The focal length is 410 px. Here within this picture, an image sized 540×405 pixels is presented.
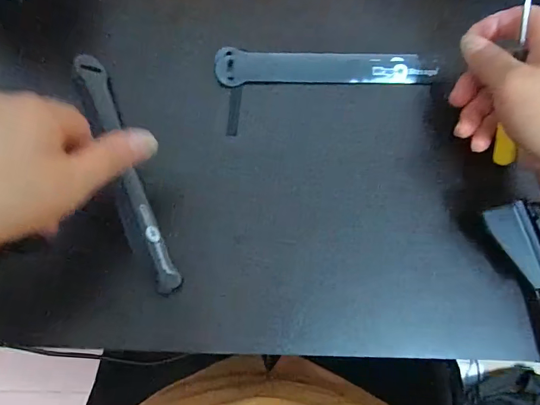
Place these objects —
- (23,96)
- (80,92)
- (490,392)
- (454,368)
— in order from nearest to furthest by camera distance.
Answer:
1. (23,96)
2. (80,92)
3. (454,368)
4. (490,392)

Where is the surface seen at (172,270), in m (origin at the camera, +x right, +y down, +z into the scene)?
(-0.074, 0.052, 0.309)

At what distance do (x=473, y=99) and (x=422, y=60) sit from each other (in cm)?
6.6

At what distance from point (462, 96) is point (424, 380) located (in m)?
0.316

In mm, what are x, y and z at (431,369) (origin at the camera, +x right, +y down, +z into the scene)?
(182, 189, 461)

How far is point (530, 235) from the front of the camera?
287mm

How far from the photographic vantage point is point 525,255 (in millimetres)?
293

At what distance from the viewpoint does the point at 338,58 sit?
1.189ft

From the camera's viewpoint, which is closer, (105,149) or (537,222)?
(105,149)

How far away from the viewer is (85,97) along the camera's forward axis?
320mm

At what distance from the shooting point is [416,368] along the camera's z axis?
0.464 m

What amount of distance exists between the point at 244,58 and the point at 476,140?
0.203m

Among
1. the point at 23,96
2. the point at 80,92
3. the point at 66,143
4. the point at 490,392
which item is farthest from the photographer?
the point at 490,392

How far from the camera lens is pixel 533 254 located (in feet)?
0.952

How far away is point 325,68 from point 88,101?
0.656ft

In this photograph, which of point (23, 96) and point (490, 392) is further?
point (490, 392)

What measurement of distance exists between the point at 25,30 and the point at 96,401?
0.400m

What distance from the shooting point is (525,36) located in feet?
0.937

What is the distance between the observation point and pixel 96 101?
32.4 centimetres

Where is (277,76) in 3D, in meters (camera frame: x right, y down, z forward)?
(0.006, -0.112, 0.361)

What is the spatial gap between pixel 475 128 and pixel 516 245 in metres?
0.093

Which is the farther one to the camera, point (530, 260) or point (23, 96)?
point (530, 260)

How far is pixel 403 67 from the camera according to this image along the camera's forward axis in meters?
0.356
